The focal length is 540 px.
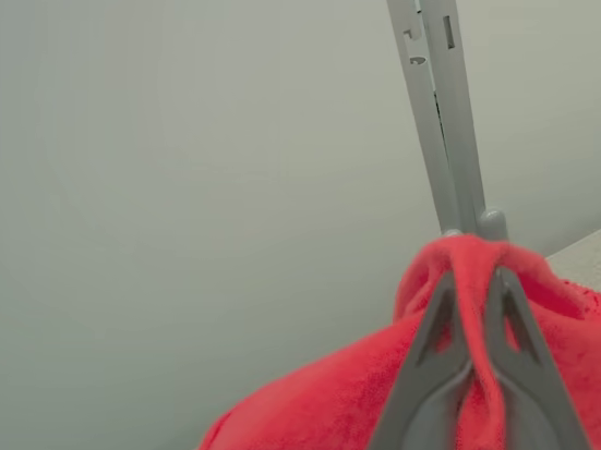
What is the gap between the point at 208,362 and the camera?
2.208 feet

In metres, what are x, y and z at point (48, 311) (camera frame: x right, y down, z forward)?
(-0.237, 0.085, 0.590)

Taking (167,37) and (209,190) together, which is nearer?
(167,37)

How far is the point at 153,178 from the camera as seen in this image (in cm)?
56.1

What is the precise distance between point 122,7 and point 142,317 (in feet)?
1.01

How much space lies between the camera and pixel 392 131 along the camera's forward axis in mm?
606

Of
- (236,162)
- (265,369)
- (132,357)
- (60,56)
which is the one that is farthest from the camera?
(265,369)

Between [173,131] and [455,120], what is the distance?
307 mm

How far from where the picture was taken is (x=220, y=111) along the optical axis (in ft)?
1.80

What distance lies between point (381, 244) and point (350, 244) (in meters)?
0.04

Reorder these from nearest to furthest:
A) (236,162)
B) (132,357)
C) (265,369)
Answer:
1. (236,162)
2. (132,357)
3. (265,369)

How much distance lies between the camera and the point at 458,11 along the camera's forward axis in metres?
0.57

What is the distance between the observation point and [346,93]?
1.881 ft

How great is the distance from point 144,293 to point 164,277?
26 millimetres

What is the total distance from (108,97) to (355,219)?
274mm

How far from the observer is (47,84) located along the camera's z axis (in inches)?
19.87

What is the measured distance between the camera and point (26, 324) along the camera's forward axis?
590mm

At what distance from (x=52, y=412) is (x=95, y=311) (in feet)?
0.44

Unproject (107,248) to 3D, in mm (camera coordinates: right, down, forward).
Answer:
(-180, 25, 579)

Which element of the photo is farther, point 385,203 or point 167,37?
point 385,203

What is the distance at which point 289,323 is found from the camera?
0.68 metres

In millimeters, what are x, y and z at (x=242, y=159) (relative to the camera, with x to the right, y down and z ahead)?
(-54, -65, 575)

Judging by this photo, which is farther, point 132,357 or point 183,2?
point 132,357
